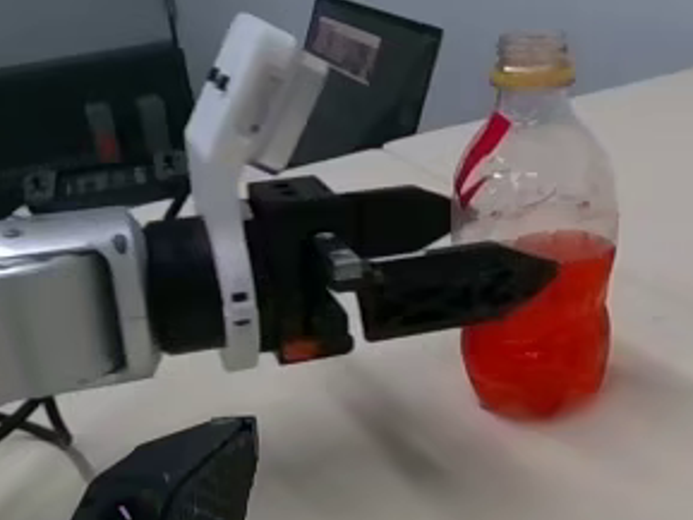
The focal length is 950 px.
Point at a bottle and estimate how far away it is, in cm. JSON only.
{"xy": [535, 176], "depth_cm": 34.6}
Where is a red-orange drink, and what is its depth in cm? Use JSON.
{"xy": [535, 360], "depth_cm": 37.8}
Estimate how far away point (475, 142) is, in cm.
35.8
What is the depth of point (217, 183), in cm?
30.8
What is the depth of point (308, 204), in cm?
33.3
